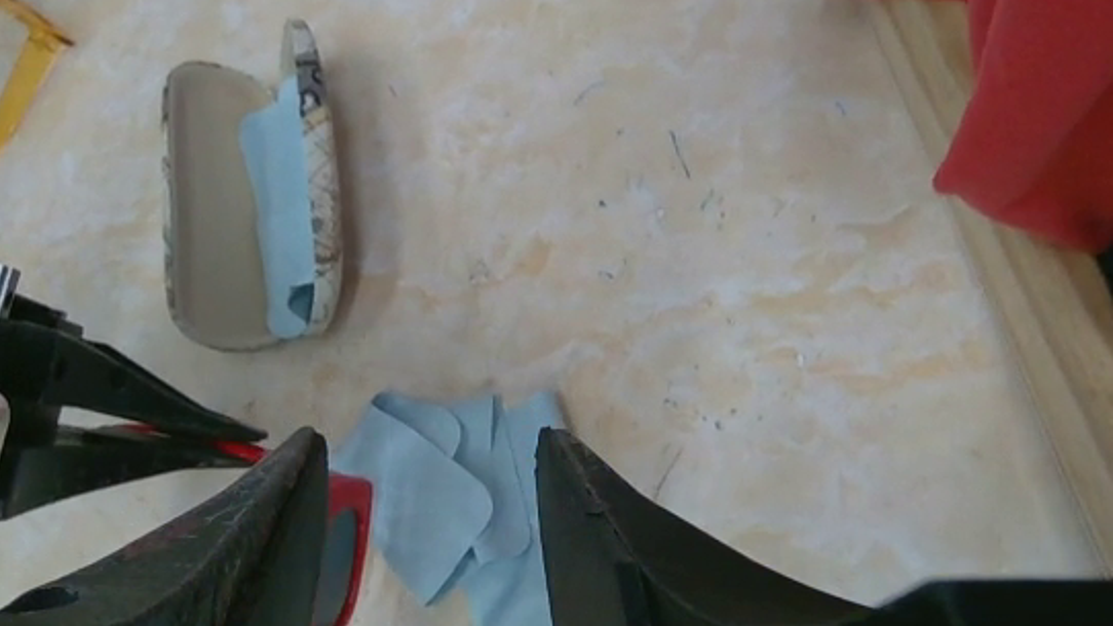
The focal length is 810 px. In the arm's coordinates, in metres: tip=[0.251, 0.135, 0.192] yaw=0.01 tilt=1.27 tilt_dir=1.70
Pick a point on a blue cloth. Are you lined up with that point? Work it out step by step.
Blue cloth: pixel (477, 512)
Spot straight below the gripper: (610, 547)
Error right in the image ≈ -0.049 m
Error up in the image ≈ 0.014 m
Image right, in the arm's axes = (cos(yaw), sin(yaw)) = (cos(0.01), sin(0.01)) = (1.000, 0.010)
Image up, in the arm's axes = (-sin(yaw), cos(yaw)) = (-0.010, 1.000)
Move = error right · image right + error up · image up = -0.049 · (1.000, 0.010) + 0.014 · (-0.010, 1.000) = (-0.049, 0.014) m
Target = tip + move = (0.251, 0.135) + (-0.049, 0.014) = (0.202, 0.149) m
Length of the move = √((-0.049)² + 0.014²) = 0.051 m
Lined up (within 0.02 m)? 0.051 ≥ 0.02, so no
